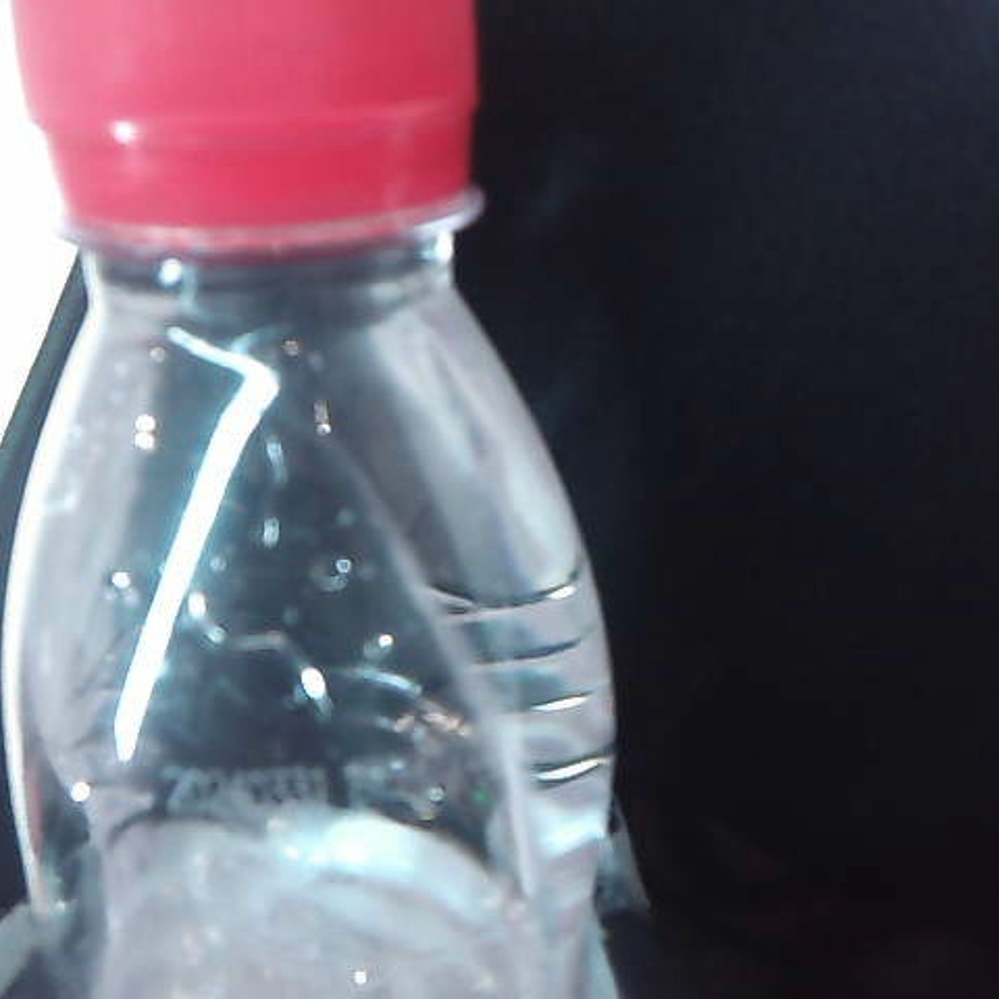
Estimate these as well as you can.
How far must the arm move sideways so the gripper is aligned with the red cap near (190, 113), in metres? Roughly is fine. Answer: Left: 0.02 m.
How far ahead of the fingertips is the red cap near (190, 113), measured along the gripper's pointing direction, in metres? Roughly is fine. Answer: ~0.05 m.
